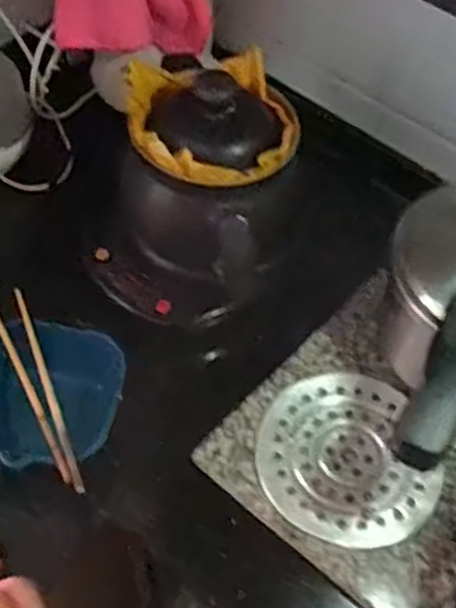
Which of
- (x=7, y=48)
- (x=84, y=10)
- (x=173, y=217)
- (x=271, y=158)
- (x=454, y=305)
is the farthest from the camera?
(x=7, y=48)

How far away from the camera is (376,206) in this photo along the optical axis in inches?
33.34

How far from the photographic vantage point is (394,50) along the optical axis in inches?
33.43

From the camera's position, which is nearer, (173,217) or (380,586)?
(380,586)

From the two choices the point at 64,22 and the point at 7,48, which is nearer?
the point at 64,22

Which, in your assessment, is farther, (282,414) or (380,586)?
(282,414)

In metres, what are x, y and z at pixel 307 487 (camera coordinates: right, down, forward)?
(0.079, 0.182, 0.697)

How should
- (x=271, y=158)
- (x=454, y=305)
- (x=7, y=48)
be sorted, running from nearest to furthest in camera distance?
(x=454, y=305) → (x=271, y=158) → (x=7, y=48)

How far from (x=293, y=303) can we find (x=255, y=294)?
47 millimetres

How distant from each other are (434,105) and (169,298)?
14.63 inches

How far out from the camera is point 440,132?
33.14 inches

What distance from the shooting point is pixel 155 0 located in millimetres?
854

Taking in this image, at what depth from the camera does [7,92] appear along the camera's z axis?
887mm

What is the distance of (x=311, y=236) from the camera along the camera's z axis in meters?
0.847

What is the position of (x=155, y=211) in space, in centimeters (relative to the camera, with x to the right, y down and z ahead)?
(-7.8, -9.9, 79.0)

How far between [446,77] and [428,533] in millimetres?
497

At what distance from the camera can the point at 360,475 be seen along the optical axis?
0.713m

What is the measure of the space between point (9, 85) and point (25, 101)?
29mm

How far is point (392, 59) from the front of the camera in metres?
0.854

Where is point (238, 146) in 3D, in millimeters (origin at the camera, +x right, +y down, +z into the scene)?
(11, -156, 735)

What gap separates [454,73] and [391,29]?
0.089 meters

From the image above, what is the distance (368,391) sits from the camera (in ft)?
2.506

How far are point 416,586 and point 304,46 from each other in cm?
62.9
